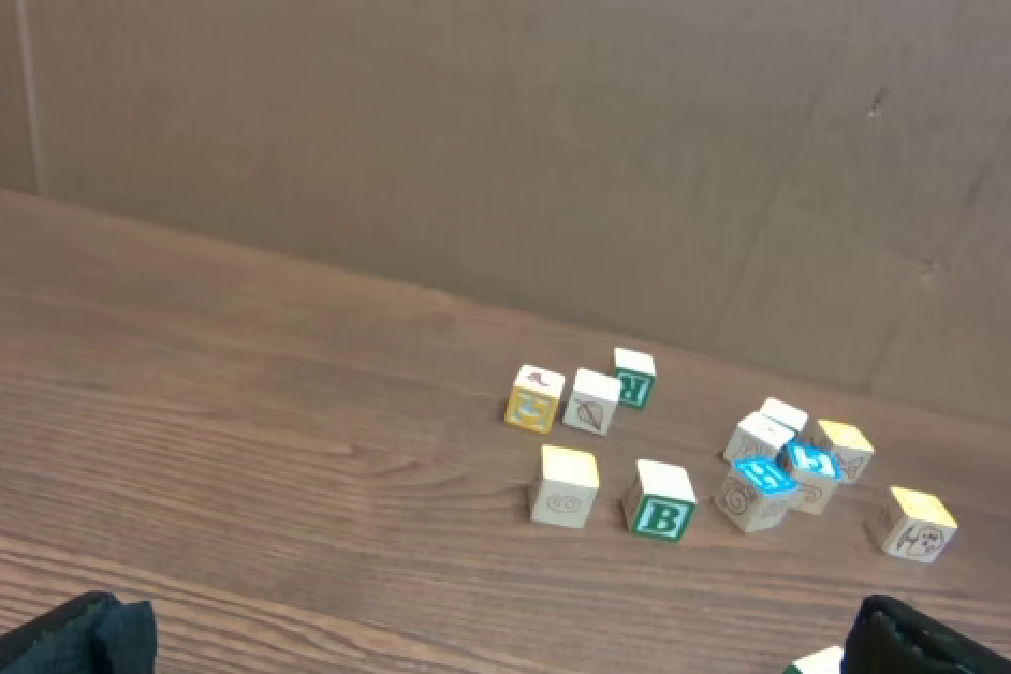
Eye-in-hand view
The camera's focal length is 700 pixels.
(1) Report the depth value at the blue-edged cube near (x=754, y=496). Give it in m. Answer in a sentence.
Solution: The blue-edged cube near (x=754, y=496) is at a depth of 0.407 meters.
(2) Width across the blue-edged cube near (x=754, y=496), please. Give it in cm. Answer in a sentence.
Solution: The blue-edged cube near (x=754, y=496) is roughly 4.2 centimeters across.
